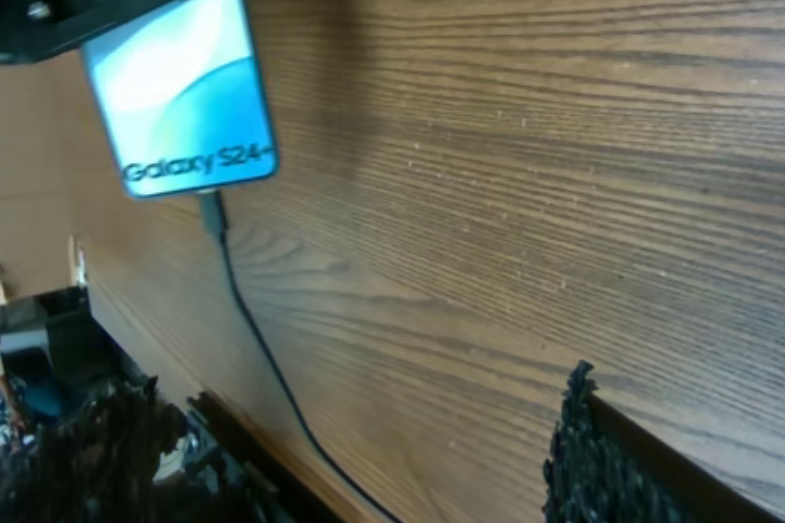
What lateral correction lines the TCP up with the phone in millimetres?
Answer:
left: 83
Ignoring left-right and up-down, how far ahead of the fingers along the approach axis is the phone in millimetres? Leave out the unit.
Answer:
183
